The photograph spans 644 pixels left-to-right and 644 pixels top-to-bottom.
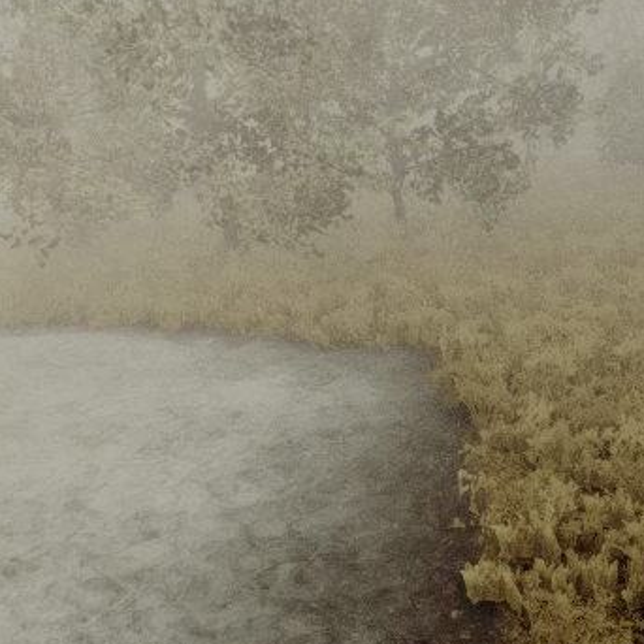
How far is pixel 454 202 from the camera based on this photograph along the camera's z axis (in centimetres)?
2206

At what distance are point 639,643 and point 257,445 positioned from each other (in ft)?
14.9

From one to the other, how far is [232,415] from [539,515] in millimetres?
4464

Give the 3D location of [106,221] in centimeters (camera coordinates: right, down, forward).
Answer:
(-499, -233, 1382)

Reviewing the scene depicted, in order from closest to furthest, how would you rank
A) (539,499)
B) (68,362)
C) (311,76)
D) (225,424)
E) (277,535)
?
(539,499)
(277,535)
(225,424)
(311,76)
(68,362)

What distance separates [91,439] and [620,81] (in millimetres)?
21975

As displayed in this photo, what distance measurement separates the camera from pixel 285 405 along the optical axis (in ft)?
28.4

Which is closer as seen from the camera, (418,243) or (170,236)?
(418,243)

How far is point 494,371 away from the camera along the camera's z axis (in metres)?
8.34

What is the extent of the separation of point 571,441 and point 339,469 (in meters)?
2.52

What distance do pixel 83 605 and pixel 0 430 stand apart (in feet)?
14.6

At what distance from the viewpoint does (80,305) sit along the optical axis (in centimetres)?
1308

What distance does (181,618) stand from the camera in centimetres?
509

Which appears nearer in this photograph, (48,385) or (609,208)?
(48,385)

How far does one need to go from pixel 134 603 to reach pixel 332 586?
1.74 metres

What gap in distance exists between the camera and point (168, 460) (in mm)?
7537

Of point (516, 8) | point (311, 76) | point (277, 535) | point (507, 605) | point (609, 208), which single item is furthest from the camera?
point (609, 208)

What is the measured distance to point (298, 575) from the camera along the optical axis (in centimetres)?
543

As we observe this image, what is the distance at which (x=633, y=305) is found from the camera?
35.0 feet

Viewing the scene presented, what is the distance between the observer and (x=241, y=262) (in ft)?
51.2

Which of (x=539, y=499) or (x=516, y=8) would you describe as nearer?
(x=539, y=499)

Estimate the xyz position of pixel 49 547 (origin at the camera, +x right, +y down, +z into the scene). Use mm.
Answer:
(-2781, 2297, 6161)

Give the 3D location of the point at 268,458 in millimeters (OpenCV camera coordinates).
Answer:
(-655, 1657, 7341)
